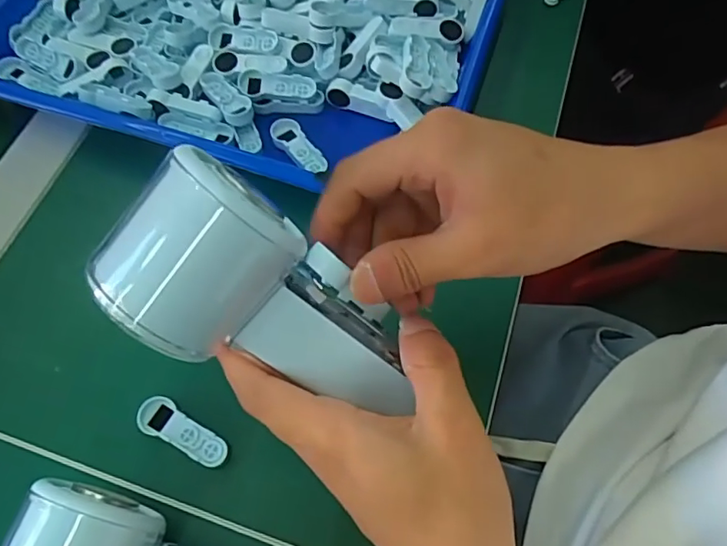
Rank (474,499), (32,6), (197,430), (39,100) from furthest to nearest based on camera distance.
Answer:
(32,6) → (39,100) → (197,430) → (474,499)

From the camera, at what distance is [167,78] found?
1.165 feet

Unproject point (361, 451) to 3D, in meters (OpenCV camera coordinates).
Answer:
(-0.001, 0.061, 0.190)

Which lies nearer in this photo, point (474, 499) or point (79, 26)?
point (474, 499)

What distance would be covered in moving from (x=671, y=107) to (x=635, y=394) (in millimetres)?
501

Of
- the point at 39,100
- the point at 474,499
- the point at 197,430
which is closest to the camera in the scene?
the point at 474,499

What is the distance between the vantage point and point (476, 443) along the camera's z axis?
193mm

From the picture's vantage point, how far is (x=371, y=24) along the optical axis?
0.371 m

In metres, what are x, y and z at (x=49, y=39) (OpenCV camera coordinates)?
(-0.212, -0.158, 0.372)

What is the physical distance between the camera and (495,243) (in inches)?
7.76

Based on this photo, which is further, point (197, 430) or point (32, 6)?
point (32, 6)

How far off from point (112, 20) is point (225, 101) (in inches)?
4.43

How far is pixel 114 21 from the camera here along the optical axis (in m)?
0.382

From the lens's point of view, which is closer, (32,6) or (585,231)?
(585,231)

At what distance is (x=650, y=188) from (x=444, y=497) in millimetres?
143

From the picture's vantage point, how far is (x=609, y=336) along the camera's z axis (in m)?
0.427

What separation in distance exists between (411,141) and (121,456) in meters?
0.218

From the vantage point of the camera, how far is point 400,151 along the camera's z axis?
7.76 inches

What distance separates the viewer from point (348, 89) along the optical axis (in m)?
0.360

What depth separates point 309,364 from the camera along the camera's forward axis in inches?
8.36

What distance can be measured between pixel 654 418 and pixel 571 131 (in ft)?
1.579

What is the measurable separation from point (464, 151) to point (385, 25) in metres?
0.217

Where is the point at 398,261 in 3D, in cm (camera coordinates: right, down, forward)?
(1.3, -0.4, 20.7)
